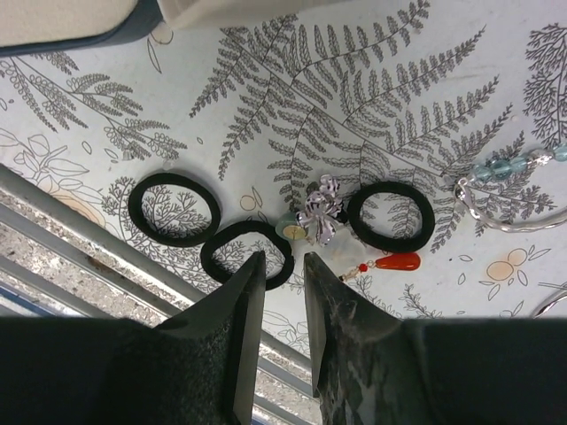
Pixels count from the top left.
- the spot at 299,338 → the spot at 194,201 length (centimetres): 9.6
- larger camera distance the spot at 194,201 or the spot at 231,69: spot at 194,201
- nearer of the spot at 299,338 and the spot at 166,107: spot at 166,107
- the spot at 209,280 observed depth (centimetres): 17.5
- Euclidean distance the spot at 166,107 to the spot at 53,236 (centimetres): 9.0
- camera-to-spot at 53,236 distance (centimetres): 16.6
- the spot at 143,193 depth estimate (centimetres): 15.1
